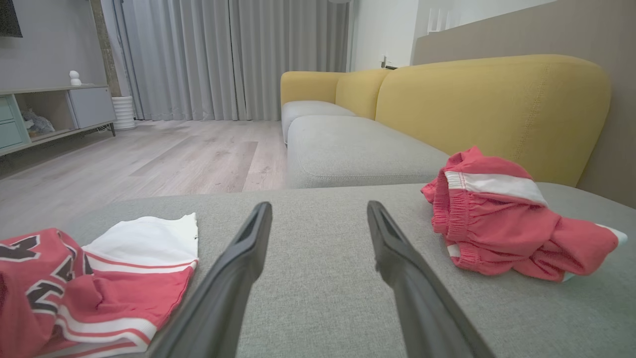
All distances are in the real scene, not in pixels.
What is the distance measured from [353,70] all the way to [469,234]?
10.760ft

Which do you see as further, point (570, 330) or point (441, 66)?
point (441, 66)

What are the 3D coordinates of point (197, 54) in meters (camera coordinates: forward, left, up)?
(3.124, 1.594, 1.781)

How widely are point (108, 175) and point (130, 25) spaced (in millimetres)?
2621

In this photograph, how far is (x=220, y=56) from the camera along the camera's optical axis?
3.174 m

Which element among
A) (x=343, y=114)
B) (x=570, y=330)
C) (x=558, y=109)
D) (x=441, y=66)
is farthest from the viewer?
(x=343, y=114)

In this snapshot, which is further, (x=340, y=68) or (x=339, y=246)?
(x=340, y=68)

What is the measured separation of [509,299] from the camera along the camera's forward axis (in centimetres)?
22.9

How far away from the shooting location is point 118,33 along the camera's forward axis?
9.436ft

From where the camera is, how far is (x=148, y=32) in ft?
9.653

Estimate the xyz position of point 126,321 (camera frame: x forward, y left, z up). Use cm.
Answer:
(18.5, 15.2, -10.4)

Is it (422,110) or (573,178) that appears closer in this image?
(573,178)

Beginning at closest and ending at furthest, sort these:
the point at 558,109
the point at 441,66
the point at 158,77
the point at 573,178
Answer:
1. the point at 558,109
2. the point at 573,178
3. the point at 441,66
4. the point at 158,77

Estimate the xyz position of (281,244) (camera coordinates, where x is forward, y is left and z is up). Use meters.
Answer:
(0.296, 0.045, -0.066)

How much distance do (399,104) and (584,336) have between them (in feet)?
4.343

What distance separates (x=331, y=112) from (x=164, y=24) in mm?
2724

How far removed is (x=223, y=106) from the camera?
3.415m

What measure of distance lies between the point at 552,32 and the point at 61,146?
10.923ft

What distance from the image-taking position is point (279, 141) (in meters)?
2.412

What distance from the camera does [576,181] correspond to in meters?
0.746

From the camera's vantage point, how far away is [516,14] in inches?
38.12

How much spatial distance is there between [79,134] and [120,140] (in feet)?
2.019

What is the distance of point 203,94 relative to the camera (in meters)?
3.314
